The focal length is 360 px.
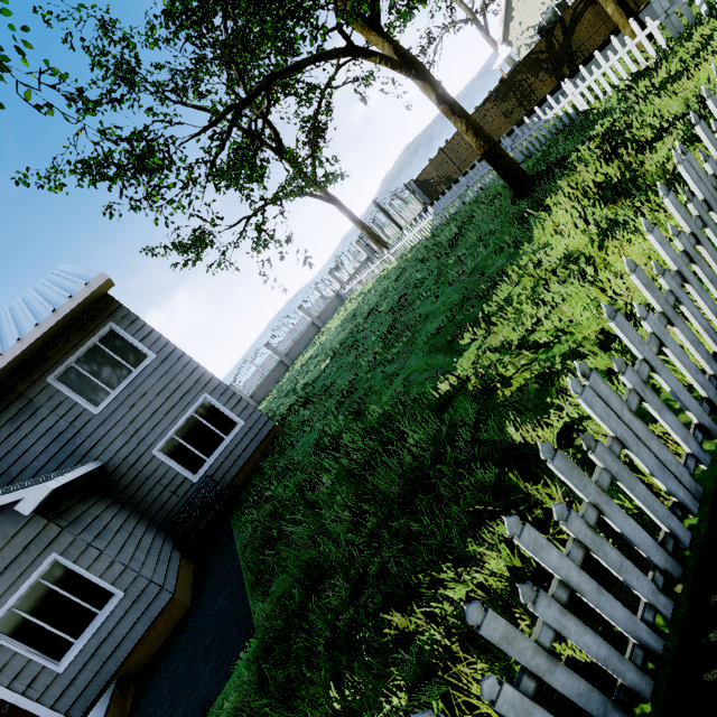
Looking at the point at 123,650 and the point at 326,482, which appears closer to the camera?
the point at 326,482

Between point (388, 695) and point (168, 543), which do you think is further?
point (168, 543)

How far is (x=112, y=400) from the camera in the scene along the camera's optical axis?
30.3 feet

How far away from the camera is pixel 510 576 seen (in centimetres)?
249

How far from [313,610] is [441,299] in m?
5.98

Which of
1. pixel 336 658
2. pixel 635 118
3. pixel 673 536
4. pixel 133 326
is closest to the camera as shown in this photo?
pixel 673 536

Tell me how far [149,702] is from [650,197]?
9.61 meters

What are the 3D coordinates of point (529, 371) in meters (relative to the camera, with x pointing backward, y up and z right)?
(-3.82, -0.14, 1.82)

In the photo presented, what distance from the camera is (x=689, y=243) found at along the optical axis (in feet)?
7.63

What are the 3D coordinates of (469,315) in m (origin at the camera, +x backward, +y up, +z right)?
(-5.72, 0.69, 1.78)

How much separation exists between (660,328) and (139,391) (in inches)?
418

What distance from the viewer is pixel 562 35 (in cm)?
1709

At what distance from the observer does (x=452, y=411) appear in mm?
4344

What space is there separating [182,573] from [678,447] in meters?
8.98

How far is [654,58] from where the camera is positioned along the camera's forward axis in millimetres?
7750

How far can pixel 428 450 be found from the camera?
417cm

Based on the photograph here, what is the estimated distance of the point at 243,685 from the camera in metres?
3.56

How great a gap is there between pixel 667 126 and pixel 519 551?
647 cm

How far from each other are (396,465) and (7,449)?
9488 mm

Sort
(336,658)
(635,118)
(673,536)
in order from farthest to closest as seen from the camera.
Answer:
1. (635,118)
2. (336,658)
3. (673,536)

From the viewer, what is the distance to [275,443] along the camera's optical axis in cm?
1066

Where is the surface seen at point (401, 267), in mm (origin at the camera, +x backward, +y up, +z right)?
(-15086, 3842, 1815)
